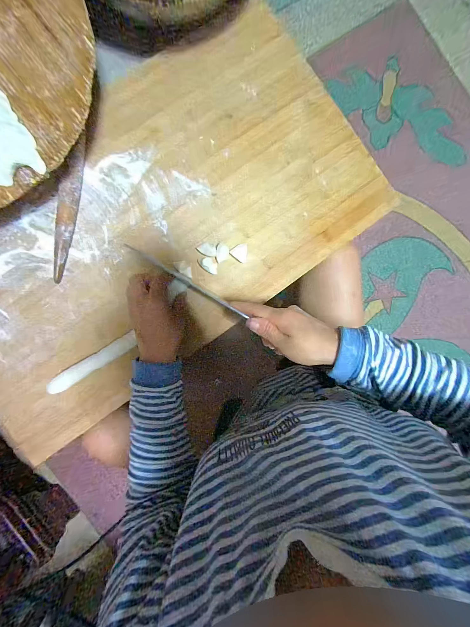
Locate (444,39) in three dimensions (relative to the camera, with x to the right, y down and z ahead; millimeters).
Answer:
(938, -1228, 1129)

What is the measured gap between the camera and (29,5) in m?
0.33

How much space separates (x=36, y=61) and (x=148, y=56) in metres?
0.19

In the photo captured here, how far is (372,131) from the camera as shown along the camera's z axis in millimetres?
1018

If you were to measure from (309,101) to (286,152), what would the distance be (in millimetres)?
101

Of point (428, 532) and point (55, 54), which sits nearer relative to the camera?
point (428, 532)

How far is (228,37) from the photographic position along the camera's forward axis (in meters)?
0.43

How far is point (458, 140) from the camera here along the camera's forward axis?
1.04 m

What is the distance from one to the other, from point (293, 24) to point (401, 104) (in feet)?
1.82

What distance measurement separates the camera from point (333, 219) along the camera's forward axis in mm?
446

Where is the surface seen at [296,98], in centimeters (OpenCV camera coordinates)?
(10.8, -37.5, 43.8)

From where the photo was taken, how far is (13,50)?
0.33 meters

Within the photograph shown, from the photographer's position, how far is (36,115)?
0.33 meters

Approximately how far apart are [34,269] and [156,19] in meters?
0.45

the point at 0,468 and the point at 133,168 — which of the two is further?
the point at 0,468

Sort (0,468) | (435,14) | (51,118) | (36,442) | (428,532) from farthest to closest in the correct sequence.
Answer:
(435,14) → (0,468) → (36,442) → (51,118) → (428,532)

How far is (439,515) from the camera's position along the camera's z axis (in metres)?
0.15

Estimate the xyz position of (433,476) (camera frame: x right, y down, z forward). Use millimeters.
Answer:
(139, 114, 176)

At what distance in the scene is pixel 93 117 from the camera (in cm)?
42.2

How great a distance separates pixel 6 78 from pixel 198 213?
291 mm

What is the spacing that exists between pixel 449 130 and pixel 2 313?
1583mm

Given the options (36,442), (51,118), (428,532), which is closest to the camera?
(428,532)
